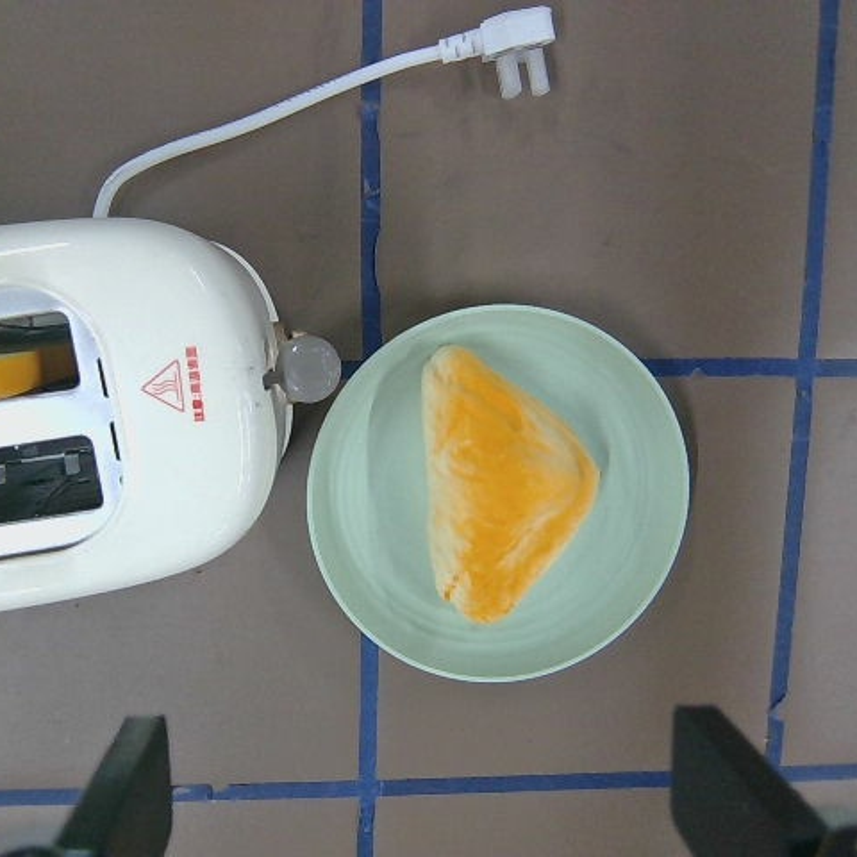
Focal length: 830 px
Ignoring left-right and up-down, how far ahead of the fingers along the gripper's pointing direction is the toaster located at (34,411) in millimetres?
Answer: about 123 millimeters
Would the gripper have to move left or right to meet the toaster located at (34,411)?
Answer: left
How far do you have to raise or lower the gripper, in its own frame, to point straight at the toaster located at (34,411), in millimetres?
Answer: 50 millimeters up
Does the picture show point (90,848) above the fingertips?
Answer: no
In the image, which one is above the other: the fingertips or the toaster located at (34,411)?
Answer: the toaster located at (34,411)
